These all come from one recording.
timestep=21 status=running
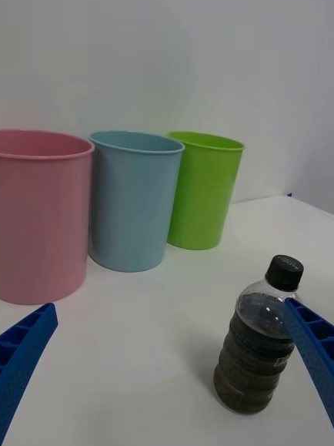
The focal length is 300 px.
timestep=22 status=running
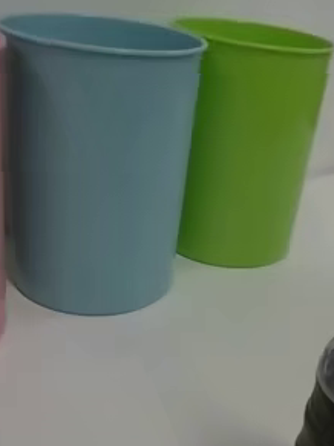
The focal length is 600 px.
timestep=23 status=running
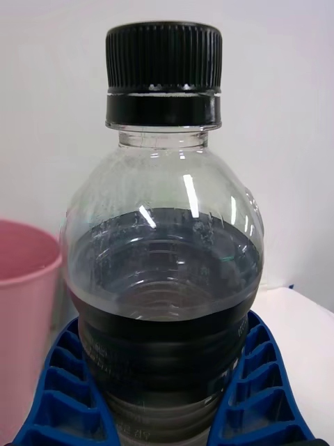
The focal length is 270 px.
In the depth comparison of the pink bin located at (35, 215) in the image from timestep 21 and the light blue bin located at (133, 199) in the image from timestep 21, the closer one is the pink bin.
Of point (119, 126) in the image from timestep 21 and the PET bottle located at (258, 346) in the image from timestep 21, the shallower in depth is the PET bottle located at (258, 346) in the image from timestep 21.
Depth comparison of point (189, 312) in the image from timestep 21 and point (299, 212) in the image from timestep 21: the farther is point (299, 212) in the image from timestep 21.
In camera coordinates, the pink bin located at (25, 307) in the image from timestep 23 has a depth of 24.6 cm.
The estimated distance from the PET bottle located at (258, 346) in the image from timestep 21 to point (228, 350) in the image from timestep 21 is 4.1 cm.
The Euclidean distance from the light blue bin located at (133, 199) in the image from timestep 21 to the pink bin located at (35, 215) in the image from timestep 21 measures 15.4 cm.
